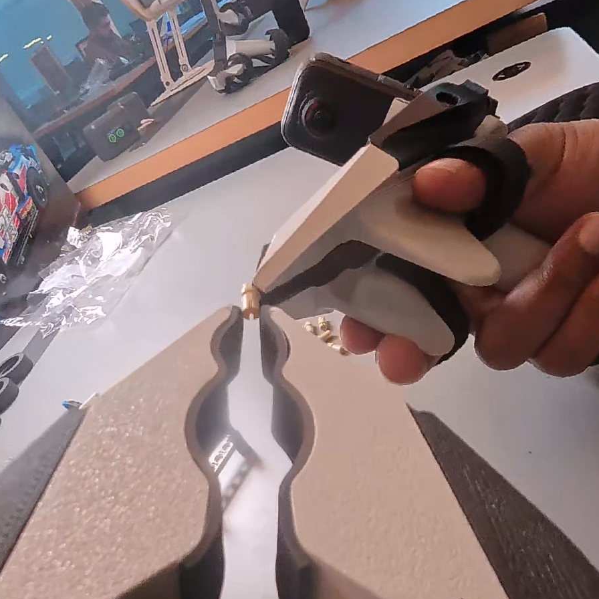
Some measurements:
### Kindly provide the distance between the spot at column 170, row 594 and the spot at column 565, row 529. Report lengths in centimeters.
~18.1 cm

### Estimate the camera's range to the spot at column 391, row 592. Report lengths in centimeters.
~6.4 cm

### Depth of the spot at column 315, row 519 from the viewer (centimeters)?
~7.3 cm

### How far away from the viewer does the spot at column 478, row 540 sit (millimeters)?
~72 mm

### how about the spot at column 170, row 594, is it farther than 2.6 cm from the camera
yes

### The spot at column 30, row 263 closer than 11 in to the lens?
no

